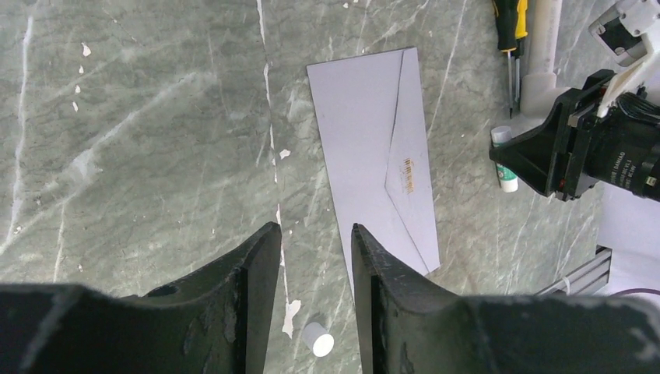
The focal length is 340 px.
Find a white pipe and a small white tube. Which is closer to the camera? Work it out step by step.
White pipe: pixel (539, 93), depth: about 36.6 cm
Small white tube: pixel (319, 340), depth: about 26.9 cm
Comparison: 26.9 < 36.6
Closer to the camera: small white tube
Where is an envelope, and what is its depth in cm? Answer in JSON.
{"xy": [365, 86], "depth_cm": 27.4}
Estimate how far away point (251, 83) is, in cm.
22.6
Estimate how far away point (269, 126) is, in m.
0.238
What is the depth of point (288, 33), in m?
0.234
